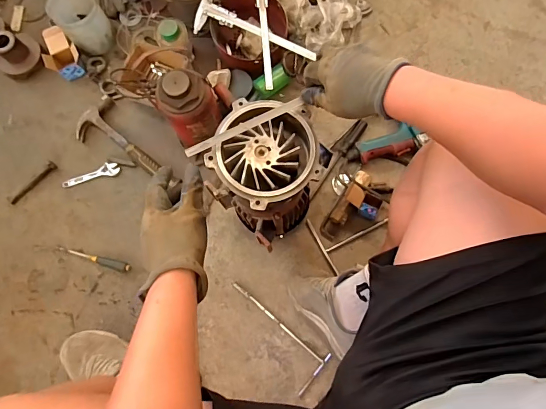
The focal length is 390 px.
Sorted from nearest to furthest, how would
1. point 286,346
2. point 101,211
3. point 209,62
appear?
point 286,346
point 101,211
point 209,62

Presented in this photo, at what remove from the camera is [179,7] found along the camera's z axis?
45.41 inches

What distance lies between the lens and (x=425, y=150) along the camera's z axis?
571 mm

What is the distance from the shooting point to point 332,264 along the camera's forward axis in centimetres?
96.4

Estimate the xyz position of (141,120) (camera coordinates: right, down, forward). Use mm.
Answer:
(-357, -229, 1072)

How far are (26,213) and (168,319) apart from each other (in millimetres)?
810

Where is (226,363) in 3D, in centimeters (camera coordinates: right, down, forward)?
(-10.7, 37.6, 93.3)

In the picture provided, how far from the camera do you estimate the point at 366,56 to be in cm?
48.7

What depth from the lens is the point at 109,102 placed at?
106.8 cm

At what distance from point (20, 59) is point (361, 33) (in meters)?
0.958

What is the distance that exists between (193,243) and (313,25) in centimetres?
86.2

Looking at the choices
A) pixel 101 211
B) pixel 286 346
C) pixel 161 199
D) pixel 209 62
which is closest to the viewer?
pixel 161 199

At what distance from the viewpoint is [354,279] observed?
772 mm

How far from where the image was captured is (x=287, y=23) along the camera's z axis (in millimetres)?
1066

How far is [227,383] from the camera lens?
0.928m

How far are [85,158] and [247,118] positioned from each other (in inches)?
25.45

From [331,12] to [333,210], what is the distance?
1.860ft

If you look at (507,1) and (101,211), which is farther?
(507,1)

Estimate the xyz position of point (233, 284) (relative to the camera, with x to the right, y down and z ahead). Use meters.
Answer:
(-0.096, 0.197, 0.965)

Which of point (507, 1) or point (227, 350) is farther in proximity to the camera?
point (507, 1)

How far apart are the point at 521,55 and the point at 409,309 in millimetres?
1014

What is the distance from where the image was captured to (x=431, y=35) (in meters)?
1.125

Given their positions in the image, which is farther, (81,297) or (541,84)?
(541,84)
